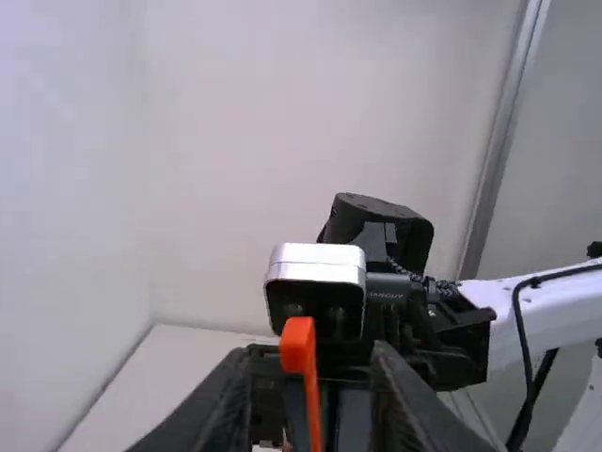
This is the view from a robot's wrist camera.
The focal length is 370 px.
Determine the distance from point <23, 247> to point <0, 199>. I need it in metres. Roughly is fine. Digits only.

0.08

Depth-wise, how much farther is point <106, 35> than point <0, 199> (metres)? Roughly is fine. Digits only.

0.20

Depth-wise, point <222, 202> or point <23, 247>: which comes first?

point <23, 247>

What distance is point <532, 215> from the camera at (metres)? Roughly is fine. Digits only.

0.87

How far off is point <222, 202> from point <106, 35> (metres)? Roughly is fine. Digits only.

0.40

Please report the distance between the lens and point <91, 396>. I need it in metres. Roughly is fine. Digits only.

0.73

